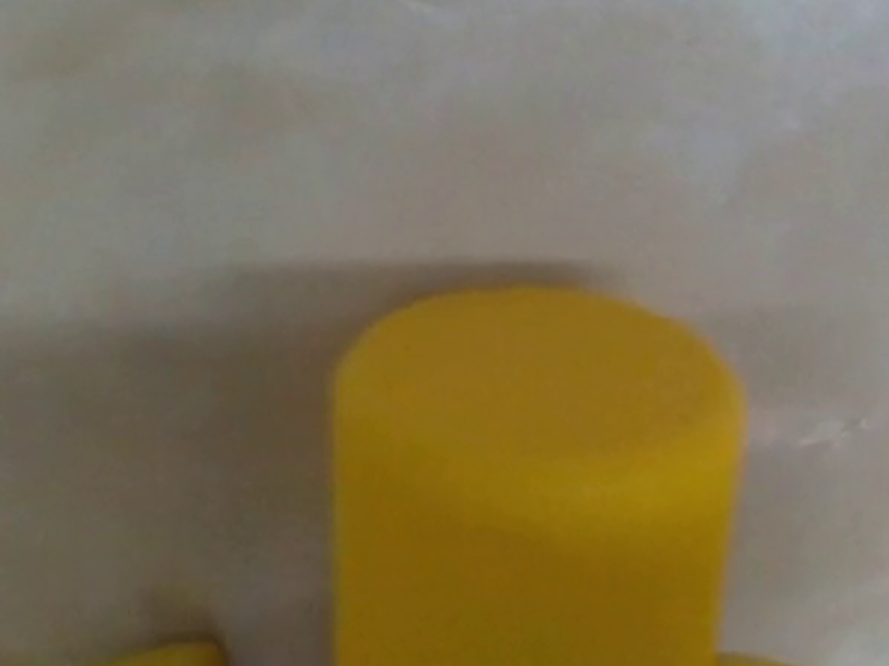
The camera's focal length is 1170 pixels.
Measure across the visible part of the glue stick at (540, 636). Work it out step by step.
Actual size ≈ 2.4 cm
Edge pixels: (337, 636), (715, 636)
Apparent size = 715 - 337 = 378 px
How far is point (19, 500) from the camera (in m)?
0.082
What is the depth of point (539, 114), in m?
0.079
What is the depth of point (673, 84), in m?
0.080
